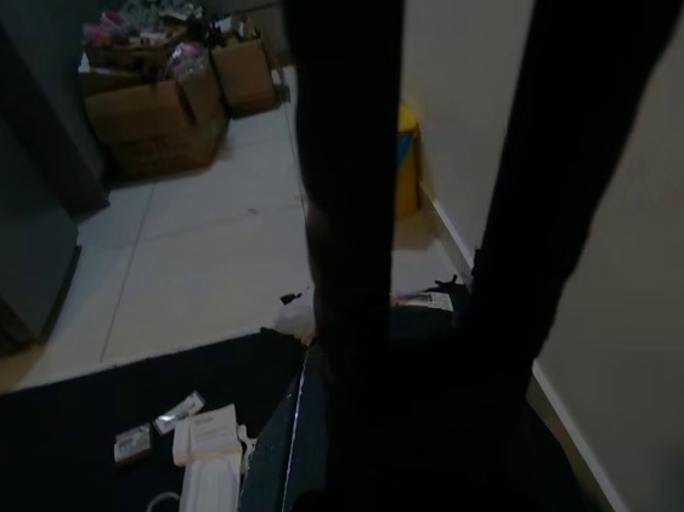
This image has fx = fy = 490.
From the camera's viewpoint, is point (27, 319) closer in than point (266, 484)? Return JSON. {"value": false}
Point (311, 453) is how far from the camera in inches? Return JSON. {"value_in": 3}
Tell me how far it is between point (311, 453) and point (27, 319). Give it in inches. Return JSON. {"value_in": 50}
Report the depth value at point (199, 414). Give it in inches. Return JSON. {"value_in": 36}
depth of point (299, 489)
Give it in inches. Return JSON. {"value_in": 3}
